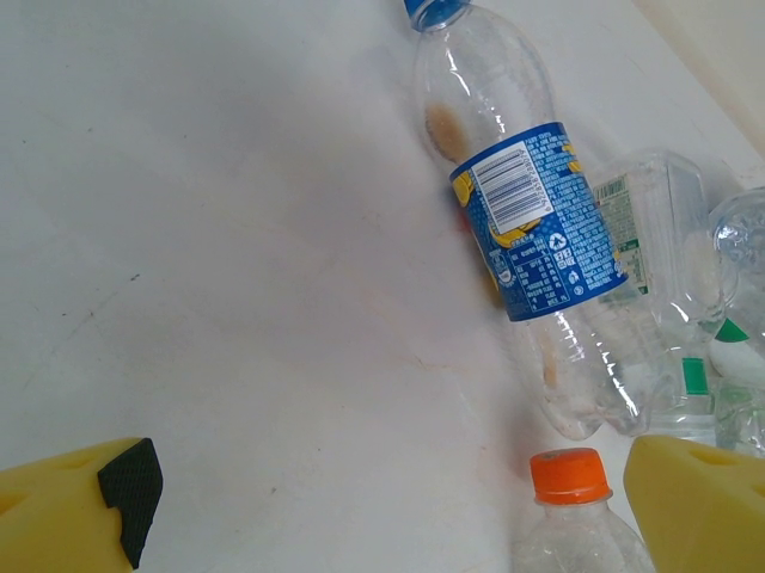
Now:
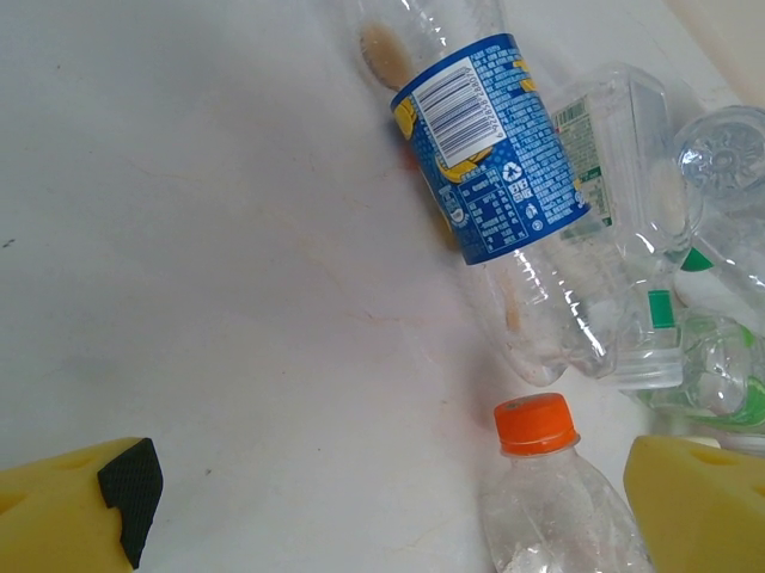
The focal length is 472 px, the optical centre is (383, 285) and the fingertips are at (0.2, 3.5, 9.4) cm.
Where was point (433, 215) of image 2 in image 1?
[482, 274]
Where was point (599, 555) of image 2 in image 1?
out of view
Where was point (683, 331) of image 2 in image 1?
[717, 399]
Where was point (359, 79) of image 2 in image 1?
[422, 150]
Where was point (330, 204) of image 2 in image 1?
[391, 259]
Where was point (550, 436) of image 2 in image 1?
[583, 488]
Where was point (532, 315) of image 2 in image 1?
[569, 372]
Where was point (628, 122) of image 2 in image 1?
[665, 199]
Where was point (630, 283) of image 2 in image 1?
[664, 349]
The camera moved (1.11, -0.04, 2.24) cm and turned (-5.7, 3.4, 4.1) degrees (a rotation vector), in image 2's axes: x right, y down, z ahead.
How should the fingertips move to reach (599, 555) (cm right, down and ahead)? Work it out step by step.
Match in image 1: out of view, so can't triangulate
Depth ≈ 18.0 cm
Right of the camera ≈ 8.4 cm
Down from the camera ≈ 10.5 cm
From the fingertips = (right, down, depth) − fingertips = (8.4, 10.5, 18.0) − (0.2, 3.5, 9.4) = (8.2, 7.0, 8.6) cm
Would the fingertips close on that exact spot? no
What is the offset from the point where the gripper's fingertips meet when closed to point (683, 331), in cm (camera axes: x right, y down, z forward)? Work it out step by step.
Match in image 1: (717, 399)
Lens distortion: small
With the camera's turn undone = (717, 399) rotated by (5.7, -3.4, -4.1) degrees = (677, 325)
Shift in x = 677 − 683 = -6 px, too small to triangulate
Depth ≈ 24.8 cm
Right of the camera ≈ 16.0 cm
Down from the camera ≈ 2.4 cm
From the fingertips = (right, down, depth) − fingertips = (16.0, 2.4, 24.8) − (0.2, 3.5, 9.4) = (15.8, -1.1, 15.4) cm
Would the fingertips close on that exact spot? no
